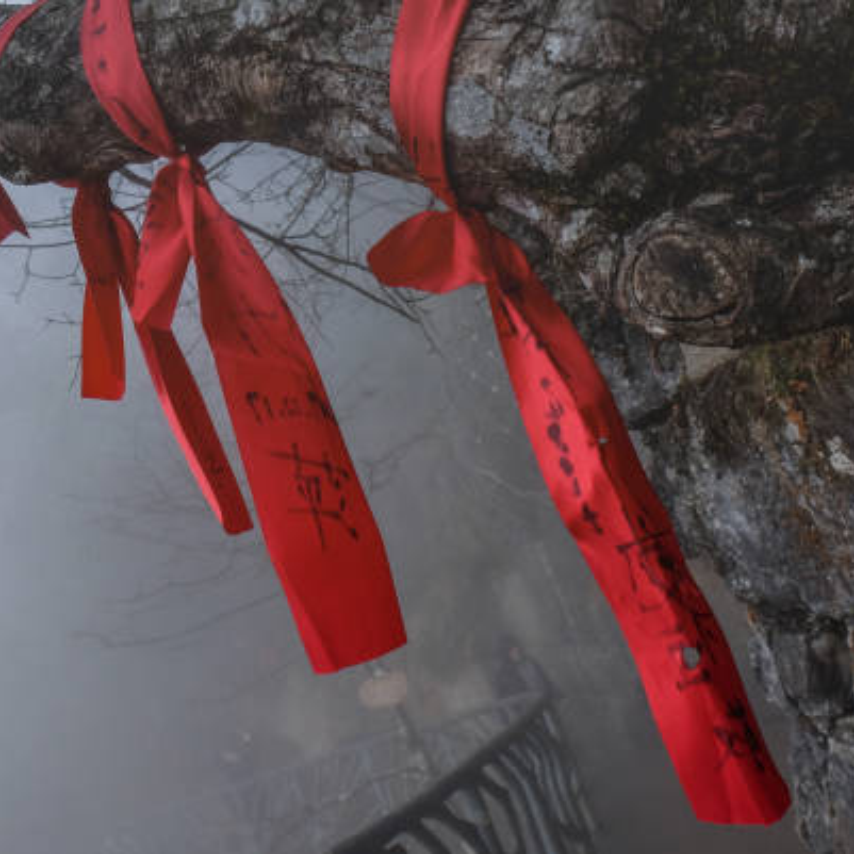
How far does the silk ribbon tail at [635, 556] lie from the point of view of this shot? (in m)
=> 0.678 m
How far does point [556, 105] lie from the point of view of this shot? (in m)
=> 0.689 m
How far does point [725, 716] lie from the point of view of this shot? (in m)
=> 0.657 m
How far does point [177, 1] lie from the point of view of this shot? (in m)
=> 0.870 m
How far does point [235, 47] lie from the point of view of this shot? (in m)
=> 0.847 m
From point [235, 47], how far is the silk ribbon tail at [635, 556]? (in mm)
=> 565 mm
